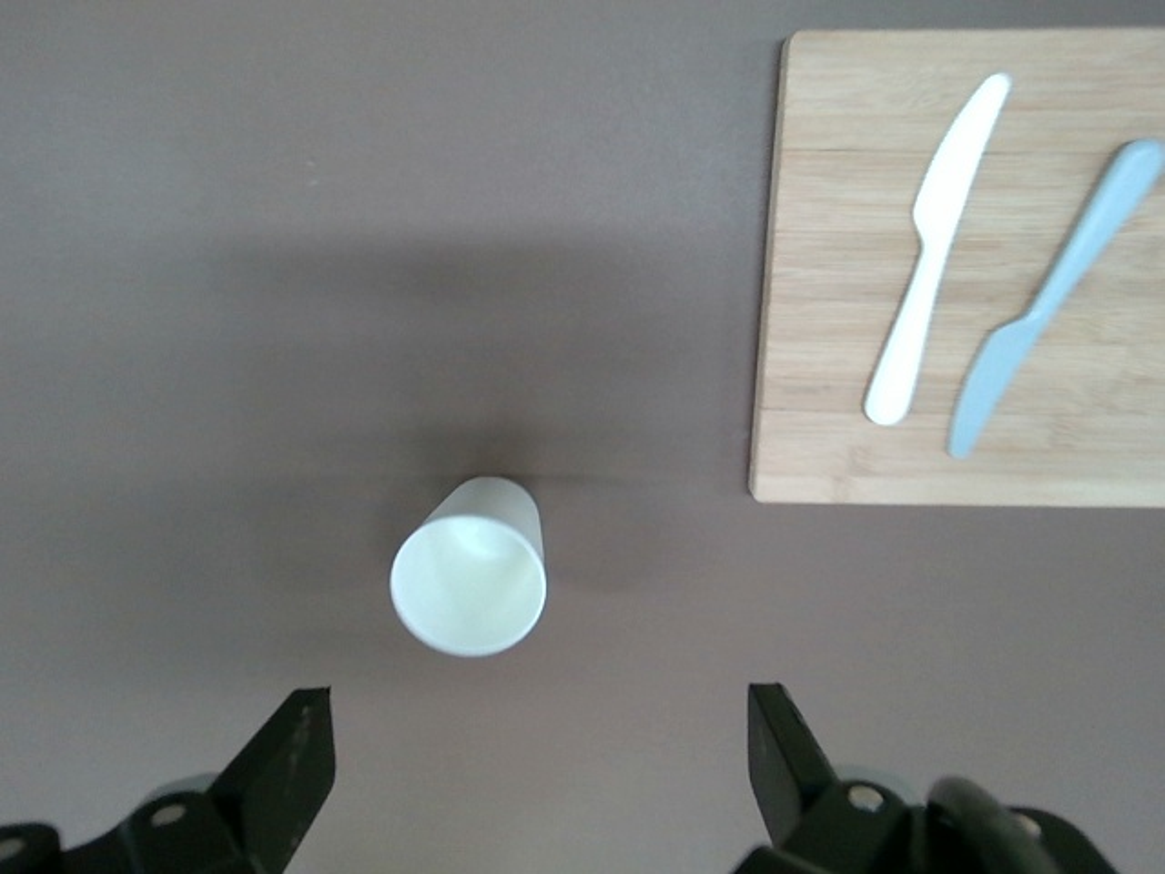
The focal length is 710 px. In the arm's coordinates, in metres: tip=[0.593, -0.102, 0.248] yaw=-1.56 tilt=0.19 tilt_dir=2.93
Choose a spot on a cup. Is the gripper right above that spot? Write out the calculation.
Cup: pixel (466, 581)
Where the gripper would land: (581, 417)
Offset right in the image ≈ -0.060 m
Offset up in the image ≈ -0.077 m
Image right, in the arm's axes = (cos(yaw), sin(yaw)) = (cos(-1.56), sin(-1.56)) = (0.011, -1.000)
Image up, in the arm's axes = (-sin(yaw), cos(yaw)) = (1.000, 0.011)
Move = offset right · image right + offset up · image up = -0.060 · (0.011, -1.000) + (-0.077) · (1.000, 0.011) = (-0.078, 0.059) m
New position = tip + move = (0.593, -0.102) + (-0.078, 0.059) = (0.515, -0.043) m
Length of the move = √((-0.078)² + 0.059²) = 0.098 m
Lined up (within 0.02 m)? 0.098 ≥ 0.02, so no
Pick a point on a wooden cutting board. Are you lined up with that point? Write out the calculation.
Wooden cutting board: pixel (1074, 437)
Where the gripper would land: (581, 417)
Offset right in the image ≈ 0.276 m
Offset up in the image ≈ -0.010 m
Image right, in the arm's axes = (cos(yaw), sin(yaw)) = (cos(-1.56), sin(-1.56)) = (0.011, -1.000)
Image up, in the arm's axes = (-sin(yaw), cos(yaw)) = (1.000, 0.011)
Move = offset right · image right + offset up · image up = 0.276 · (0.011, -1.000) + (-0.010) · (1.000, 0.011) = (-0.007, -0.276) m
New position = tip + move = (0.593, -0.102) + (-0.007, -0.276) = (0.586, -0.378) m
Length of the move = √((-0.007)² + (-0.276)²) = 0.276 m
Lined up (within 0.02 m)? 0.276 ≥ 0.02, so no
